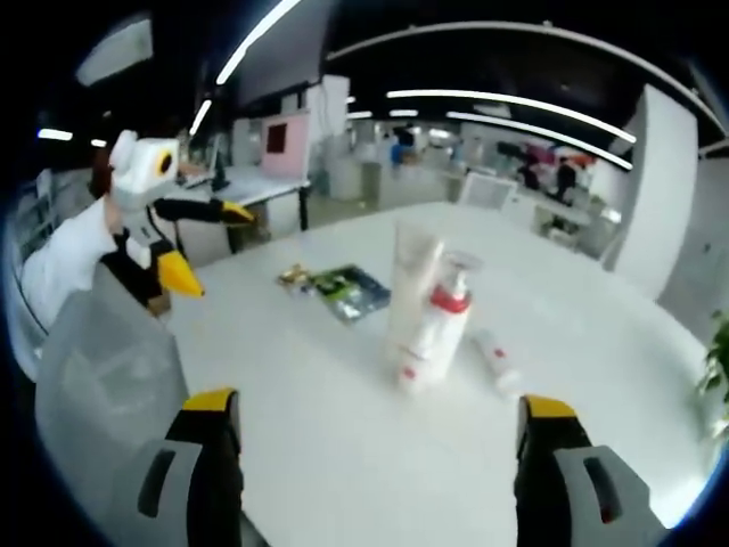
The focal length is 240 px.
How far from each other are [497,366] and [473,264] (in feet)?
0.526

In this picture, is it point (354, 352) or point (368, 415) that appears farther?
point (354, 352)

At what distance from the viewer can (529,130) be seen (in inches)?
96.74

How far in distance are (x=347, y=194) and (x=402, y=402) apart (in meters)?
3.453

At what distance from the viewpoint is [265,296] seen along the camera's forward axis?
0.418 m

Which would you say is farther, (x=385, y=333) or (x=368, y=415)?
(x=385, y=333)

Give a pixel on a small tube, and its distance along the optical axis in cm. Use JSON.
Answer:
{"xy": [497, 361], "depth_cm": 28.8}

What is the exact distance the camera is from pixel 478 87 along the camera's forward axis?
2.483m

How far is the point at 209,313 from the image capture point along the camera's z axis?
0.361 meters

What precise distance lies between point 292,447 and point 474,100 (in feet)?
13.637

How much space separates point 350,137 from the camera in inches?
136.22

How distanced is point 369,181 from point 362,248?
289.2 cm

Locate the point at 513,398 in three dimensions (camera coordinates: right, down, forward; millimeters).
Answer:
(179, 151, 262)

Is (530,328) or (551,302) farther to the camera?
(551,302)

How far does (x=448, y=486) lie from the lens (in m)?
0.174

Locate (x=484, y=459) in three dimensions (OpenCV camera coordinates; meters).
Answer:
(0.115, 0.191, 0.195)

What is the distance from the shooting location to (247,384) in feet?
0.854

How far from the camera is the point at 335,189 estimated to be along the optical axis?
3349 mm

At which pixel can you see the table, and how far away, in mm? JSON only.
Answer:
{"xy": [342, 455], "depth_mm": 202}
